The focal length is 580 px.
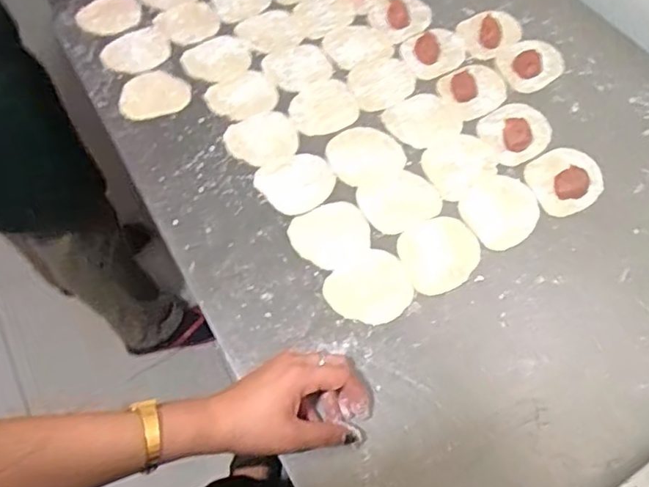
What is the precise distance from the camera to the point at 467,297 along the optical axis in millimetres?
540

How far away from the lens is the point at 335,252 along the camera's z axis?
1.901ft

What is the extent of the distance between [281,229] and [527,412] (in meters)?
0.290

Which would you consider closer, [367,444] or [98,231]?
[367,444]

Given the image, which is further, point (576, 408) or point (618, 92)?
point (618, 92)

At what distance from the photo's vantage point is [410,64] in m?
0.697

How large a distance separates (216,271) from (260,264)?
42 mm

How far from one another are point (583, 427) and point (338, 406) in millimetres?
206

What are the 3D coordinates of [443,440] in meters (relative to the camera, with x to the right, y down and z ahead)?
(0.099, 0.162, 0.483)

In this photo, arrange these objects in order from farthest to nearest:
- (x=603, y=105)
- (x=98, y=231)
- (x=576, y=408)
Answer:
(x=98, y=231) → (x=603, y=105) → (x=576, y=408)

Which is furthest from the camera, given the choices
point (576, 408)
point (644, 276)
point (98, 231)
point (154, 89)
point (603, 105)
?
point (98, 231)

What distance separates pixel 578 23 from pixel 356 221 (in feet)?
1.283

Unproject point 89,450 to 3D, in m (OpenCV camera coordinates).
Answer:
(-0.156, 0.139, 0.426)

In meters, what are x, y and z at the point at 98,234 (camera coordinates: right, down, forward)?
(-0.379, -0.017, 1.049)

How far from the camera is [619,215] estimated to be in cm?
56.5

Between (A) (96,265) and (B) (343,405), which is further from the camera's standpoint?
(A) (96,265)

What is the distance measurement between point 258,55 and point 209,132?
12.9 centimetres

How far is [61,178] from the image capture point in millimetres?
981

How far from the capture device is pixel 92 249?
3.525ft

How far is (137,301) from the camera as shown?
1.249 metres

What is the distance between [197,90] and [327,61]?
159 millimetres

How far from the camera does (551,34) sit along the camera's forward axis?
0.697 metres

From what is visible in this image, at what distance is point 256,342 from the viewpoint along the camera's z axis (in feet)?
1.790
